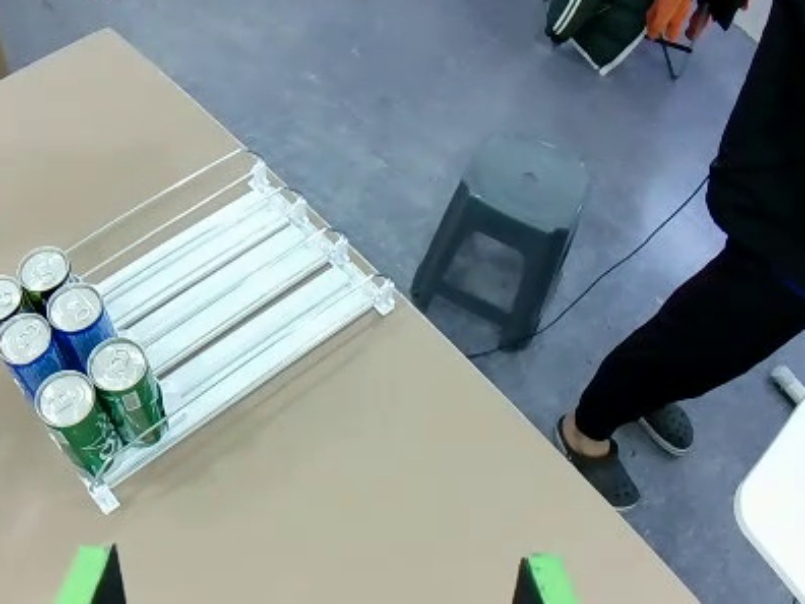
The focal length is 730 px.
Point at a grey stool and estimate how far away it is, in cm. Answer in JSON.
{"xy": [521, 192], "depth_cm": 149.0}
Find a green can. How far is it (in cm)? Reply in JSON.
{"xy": [129, 387], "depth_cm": 59.7}
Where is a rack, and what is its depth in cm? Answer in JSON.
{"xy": [251, 283], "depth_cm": 80.5}
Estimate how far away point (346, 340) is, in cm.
77.8
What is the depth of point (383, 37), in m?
2.34
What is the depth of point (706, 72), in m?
2.39
